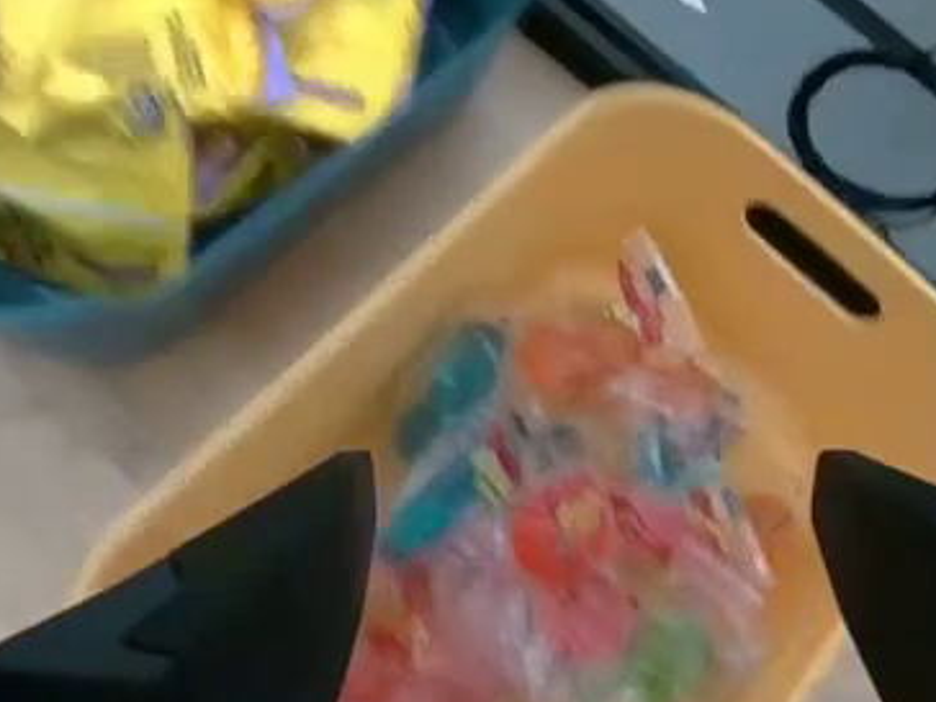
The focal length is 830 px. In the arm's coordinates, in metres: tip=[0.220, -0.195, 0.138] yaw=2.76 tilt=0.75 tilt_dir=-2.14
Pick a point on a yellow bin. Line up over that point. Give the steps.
Yellow bin: pixel (883, 384)
Spot straight below the gripper: (493, 563)
Offset right in the image ≈ 0.108 m
Offset up in the image ≈ 0.051 m
Image right, in the arm's axes = (cos(yaw), sin(yaw)) = (cos(2.76), sin(2.76)) = (-0.928, 0.372)
Image up, in the arm's axes = (-sin(yaw), cos(yaw)) = (-0.372, -0.928)
Move = offset right · image right + offset up · image up = 0.108 · (-0.928, 0.372) + 0.051 · (-0.372, -0.928) = (-0.119, -0.007) m
Target = tip + move = (0.220, -0.195) + (-0.119, -0.007) = (0.101, -0.202) m
Length of the move = √((-0.119)² + (-0.007)²) = 0.119 m
Lined up before the move (within 0.02 m)? 0.119 ≥ 0.02, so no
